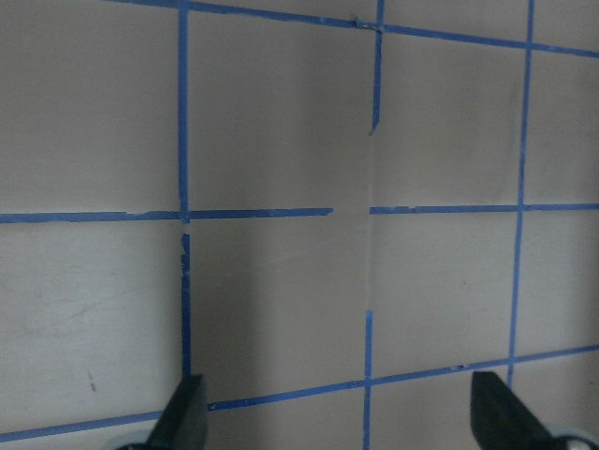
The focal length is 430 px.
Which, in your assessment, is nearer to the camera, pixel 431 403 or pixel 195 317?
pixel 195 317

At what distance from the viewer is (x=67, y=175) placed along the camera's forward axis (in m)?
0.467

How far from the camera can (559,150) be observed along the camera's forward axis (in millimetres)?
669

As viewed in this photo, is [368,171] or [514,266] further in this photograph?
[514,266]

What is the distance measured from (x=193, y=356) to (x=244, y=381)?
0.240ft

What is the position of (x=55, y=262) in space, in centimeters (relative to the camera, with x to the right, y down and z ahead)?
(-26.7, 3.9, 47.0)

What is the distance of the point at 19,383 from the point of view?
1.537 feet

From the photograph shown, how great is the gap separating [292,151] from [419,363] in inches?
13.84

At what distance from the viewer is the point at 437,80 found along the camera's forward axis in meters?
0.594

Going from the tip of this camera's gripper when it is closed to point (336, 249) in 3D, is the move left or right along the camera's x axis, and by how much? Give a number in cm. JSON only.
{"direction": "right", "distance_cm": 3.3}

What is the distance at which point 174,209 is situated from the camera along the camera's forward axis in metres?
0.503

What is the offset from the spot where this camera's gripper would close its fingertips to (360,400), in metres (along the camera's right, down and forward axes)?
(0.068, 0.183, 0.439)

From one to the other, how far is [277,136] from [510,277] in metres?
0.415

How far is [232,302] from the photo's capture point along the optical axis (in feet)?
1.749

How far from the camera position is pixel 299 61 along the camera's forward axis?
0.534 m

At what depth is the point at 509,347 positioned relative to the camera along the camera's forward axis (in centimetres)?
67.2

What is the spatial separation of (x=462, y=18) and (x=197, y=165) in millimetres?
415

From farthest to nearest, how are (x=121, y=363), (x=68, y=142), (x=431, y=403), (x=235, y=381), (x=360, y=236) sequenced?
(x=431, y=403)
(x=360, y=236)
(x=235, y=381)
(x=121, y=363)
(x=68, y=142)

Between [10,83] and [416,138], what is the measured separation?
47.9 centimetres

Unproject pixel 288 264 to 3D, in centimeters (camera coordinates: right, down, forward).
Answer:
(-1.7, 4.8, 55.1)

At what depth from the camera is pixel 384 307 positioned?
59.8 centimetres

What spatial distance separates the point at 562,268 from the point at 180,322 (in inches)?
23.13

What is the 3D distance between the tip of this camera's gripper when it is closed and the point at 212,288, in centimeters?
38.4

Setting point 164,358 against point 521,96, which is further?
point 521,96

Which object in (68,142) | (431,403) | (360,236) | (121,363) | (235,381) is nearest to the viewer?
(68,142)

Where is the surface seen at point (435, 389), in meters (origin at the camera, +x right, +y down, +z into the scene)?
(0.196, 0.239, 0.637)

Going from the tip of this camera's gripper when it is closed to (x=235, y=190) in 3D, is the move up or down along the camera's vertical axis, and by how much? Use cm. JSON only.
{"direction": "up", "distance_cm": 10.1}
